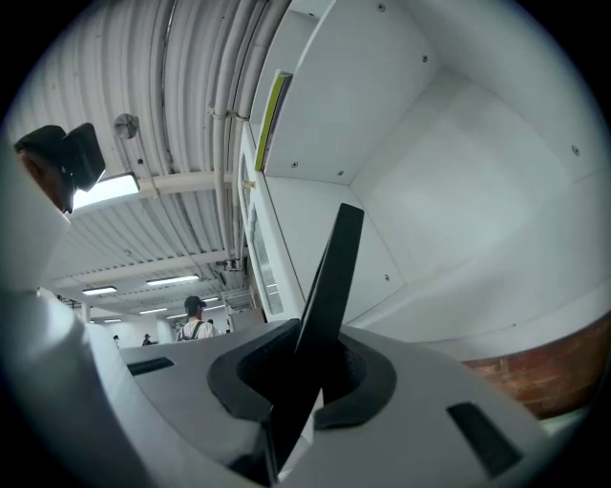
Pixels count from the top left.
The real-world distance between the point at [218, 195] and the point at [367, 271] is approximately 153.4 cm.
The real-world distance between the point at [307, 199] and the point at [285, 152] is approximately 10.2 cm.
The real-world distance between the point at [438, 244] and the point at [302, 281] is approximately 26.2 cm.
The point at [218, 195] is more remote from the camera than the point at [303, 238] by 104.4 cm.
The estimated depth of the point at [438, 244] from the camera is 21.6 cm.
Looking at the point at [302, 281] and the point at [285, 152], the camera sits closer to the point at [302, 281].
Relative to the camera, the point at [367, 271] sits at a depth of 25.6 cm.
The point at [307, 199] appears at a camera distance of 28.9 cm.
